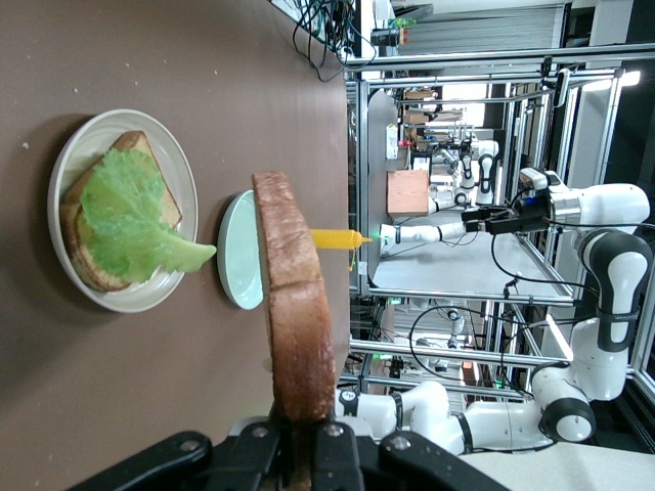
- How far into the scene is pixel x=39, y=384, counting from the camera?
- 32.8 centimeters
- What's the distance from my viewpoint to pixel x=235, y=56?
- 64.6 centimeters
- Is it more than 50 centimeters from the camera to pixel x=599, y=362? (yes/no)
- yes
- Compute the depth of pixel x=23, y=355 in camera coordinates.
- 31.3 centimeters
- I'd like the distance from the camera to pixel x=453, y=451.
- 93.9 centimeters
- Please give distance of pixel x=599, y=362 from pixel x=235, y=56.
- 104.9 centimeters
